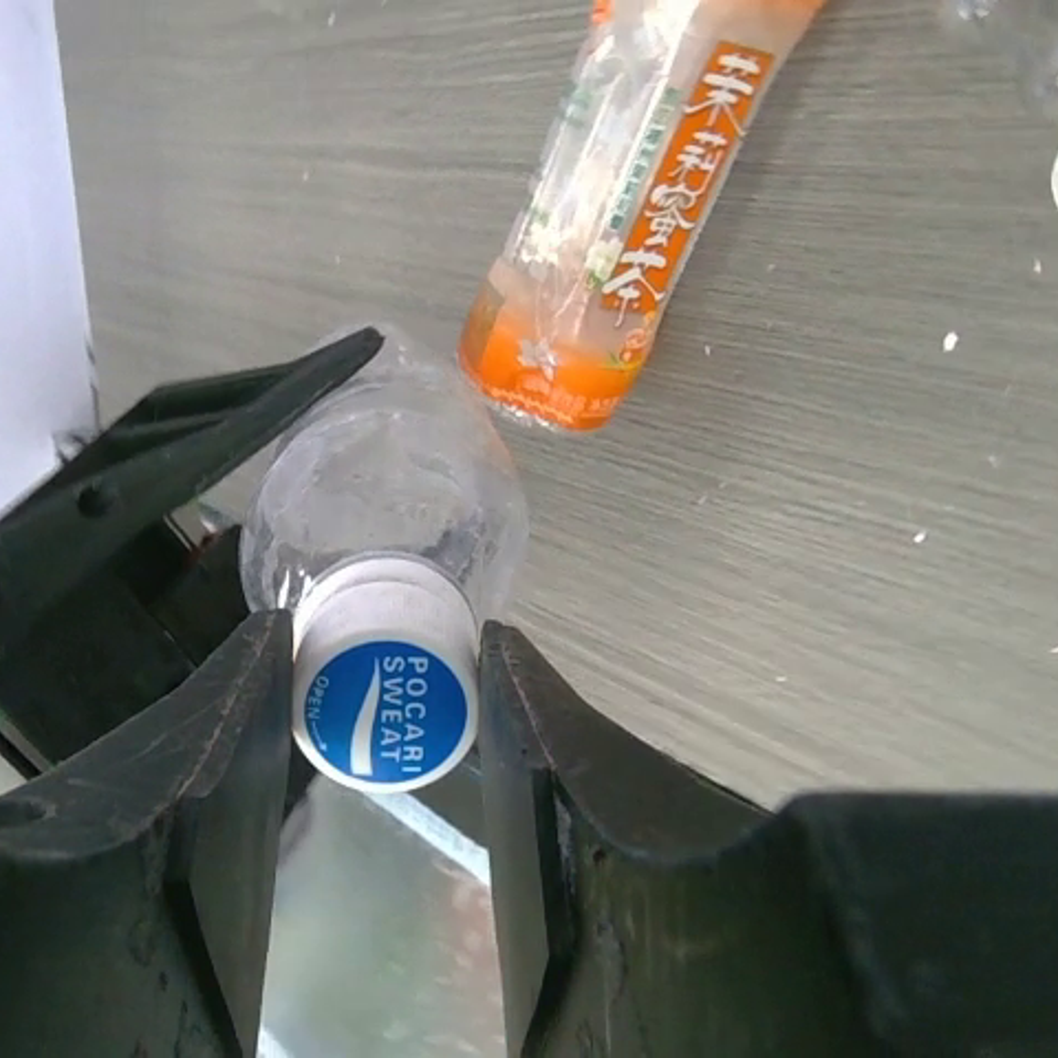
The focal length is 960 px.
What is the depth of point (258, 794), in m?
0.117
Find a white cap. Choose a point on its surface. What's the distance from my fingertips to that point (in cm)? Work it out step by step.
Where the fingertips would meet: at (384, 639), depth ≈ 14.9 cm
White cap: at (382, 616), depth ≈ 13.5 cm
Forward = object depth - fingertip depth = 13.5 - 14.9 = -1.4 cm
Right of the fingertips ≈ 0.0 cm
Down from the fingertips ≈ -0.5 cm
Total distance = √(forward² + right² + down²) = √((-1.4)² + 0.0² + (-0.5)²) = 1.5 cm
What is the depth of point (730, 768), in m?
0.383
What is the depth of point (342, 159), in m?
0.454
